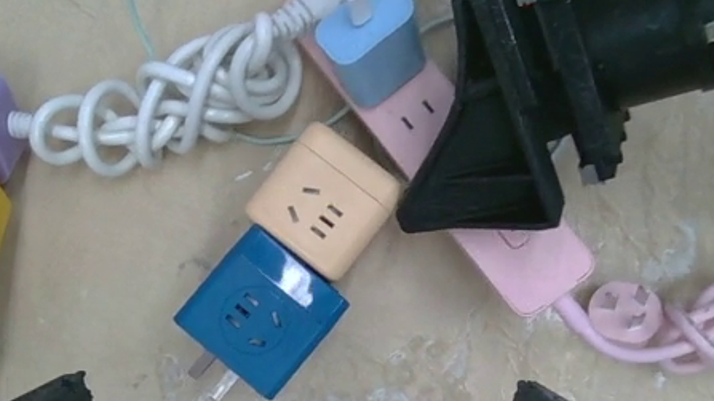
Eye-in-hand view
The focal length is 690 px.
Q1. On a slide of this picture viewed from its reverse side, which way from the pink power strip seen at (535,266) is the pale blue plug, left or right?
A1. right

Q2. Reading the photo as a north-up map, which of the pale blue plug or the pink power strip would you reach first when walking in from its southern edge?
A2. the pink power strip

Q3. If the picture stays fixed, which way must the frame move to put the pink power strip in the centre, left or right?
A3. right

